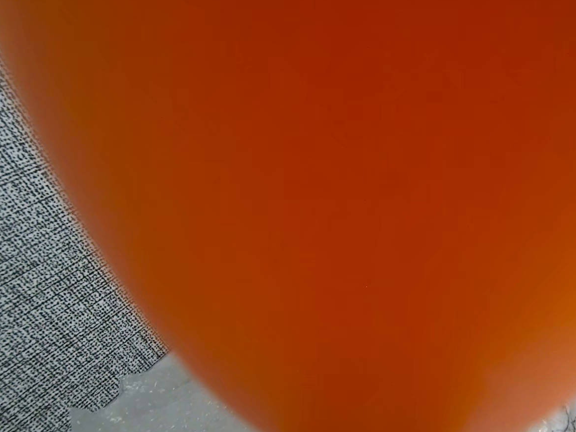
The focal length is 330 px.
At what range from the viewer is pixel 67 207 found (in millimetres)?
423

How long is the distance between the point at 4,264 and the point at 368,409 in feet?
1.473

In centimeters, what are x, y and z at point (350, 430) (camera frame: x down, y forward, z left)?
(3.7, 5.9, -1.2)

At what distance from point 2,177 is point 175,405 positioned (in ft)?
0.879

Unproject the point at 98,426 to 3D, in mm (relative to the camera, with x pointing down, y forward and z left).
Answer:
(208, 387, 192)

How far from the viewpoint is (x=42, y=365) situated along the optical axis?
1.382ft

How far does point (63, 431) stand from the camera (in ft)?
1.366

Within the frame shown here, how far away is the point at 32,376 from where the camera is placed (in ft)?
1.368

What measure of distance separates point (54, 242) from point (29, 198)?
47 millimetres

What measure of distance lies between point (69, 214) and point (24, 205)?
36 mm

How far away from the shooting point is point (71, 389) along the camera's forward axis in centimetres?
43.6

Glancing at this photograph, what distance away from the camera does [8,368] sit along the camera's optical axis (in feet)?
1.334

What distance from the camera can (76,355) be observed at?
0.437 meters

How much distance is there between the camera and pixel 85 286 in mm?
439

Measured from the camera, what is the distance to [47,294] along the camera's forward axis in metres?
0.421

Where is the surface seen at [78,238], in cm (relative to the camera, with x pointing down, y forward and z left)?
(2.5, 43.2, 22.8)
